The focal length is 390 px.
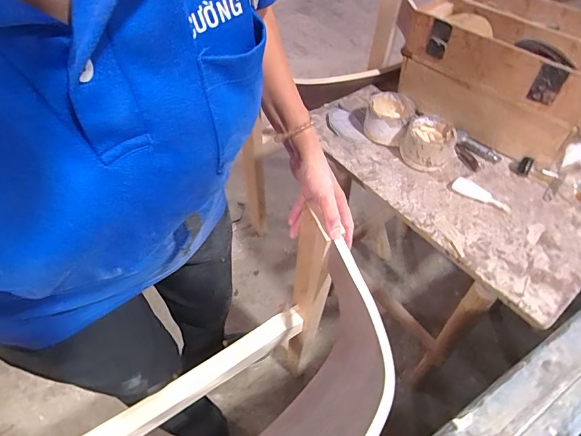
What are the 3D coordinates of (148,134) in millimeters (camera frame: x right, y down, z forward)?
(-79, -48, 227)

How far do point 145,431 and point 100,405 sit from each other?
471mm

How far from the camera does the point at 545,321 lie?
0.460 m

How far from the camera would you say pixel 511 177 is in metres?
0.617

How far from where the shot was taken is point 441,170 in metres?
0.615

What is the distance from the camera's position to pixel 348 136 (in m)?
0.686

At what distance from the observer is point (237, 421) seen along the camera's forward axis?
1007 mm

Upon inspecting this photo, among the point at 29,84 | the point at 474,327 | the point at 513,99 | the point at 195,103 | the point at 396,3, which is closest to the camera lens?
the point at 29,84

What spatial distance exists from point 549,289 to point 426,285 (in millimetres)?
765

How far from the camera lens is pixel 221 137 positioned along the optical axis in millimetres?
265

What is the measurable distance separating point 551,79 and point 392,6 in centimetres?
62.3

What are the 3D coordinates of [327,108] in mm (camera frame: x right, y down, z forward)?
(75, -213, 738)

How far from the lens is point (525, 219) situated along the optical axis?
565 mm

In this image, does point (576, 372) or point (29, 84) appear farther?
point (576, 372)

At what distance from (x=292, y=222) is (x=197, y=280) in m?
0.201

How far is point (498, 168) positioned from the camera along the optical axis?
0.624 meters

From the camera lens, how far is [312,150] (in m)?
0.465

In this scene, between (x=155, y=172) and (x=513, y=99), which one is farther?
(x=513, y=99)

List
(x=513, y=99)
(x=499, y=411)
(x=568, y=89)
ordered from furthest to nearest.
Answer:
(x=513, y=99), (x=568, y=89), (x=499, y=411)

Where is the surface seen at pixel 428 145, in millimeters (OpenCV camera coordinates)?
(223, -116, 596)

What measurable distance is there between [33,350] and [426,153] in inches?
22.53

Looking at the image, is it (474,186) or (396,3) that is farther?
(396,3)

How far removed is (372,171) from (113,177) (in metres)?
0.470
